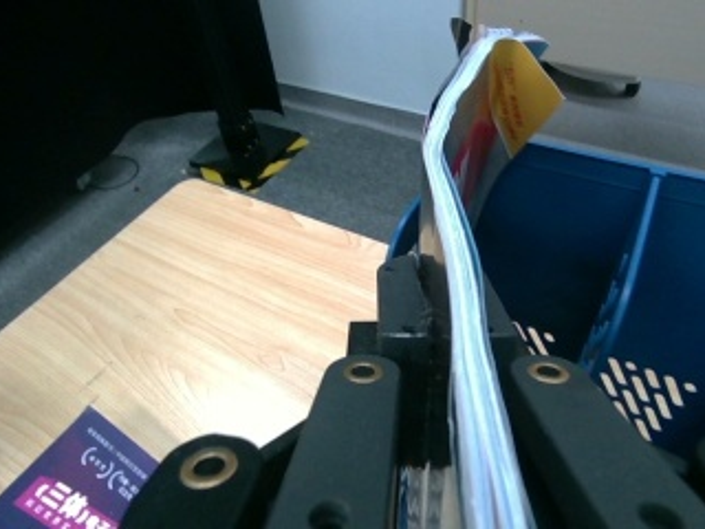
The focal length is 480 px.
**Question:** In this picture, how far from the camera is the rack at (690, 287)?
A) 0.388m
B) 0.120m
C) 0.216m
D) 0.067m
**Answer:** C)

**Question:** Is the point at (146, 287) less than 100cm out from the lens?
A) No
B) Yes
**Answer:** B)

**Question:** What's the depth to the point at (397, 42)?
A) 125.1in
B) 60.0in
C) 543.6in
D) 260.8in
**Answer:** B)

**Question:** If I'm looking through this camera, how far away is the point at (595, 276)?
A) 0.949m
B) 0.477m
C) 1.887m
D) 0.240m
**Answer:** D)

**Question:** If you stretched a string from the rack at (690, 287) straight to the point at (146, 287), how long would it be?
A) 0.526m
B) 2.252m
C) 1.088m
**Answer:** A)

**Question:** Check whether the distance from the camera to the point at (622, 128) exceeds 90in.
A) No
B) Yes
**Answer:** A)

